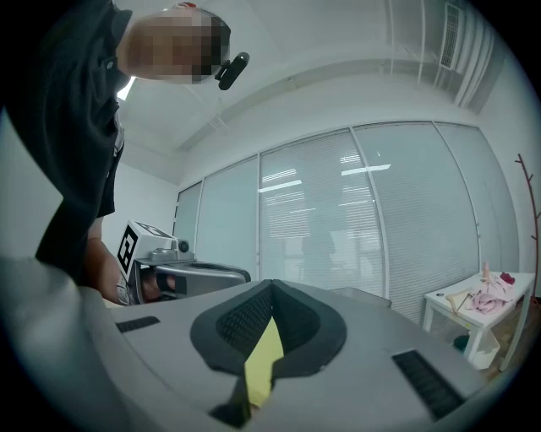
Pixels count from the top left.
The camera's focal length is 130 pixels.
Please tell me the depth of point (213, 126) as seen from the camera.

1.87 m

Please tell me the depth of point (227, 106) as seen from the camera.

1.64 m

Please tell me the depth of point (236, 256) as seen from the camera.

1.34 m

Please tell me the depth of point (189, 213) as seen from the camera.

1.98 m

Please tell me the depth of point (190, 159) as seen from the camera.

2.44 m

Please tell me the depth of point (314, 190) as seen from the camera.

1.12 m

